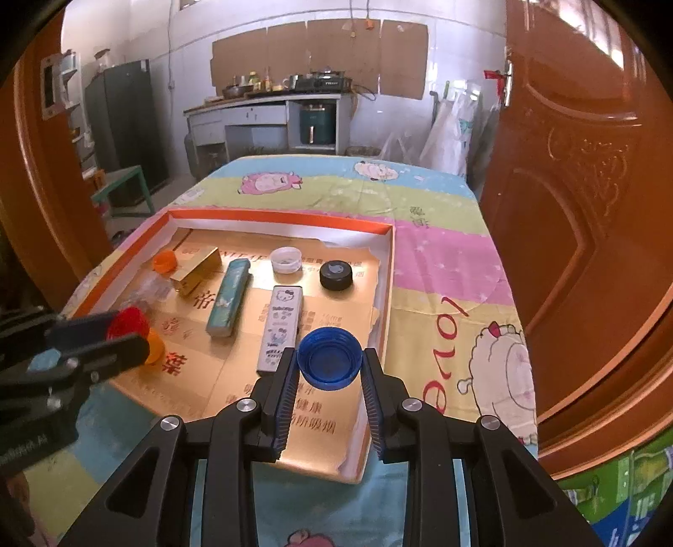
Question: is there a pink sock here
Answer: no

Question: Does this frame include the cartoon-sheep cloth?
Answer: yes

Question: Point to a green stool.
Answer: 146,190

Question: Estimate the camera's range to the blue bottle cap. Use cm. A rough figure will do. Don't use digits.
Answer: twelve centimetres

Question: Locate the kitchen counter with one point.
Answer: 269,114

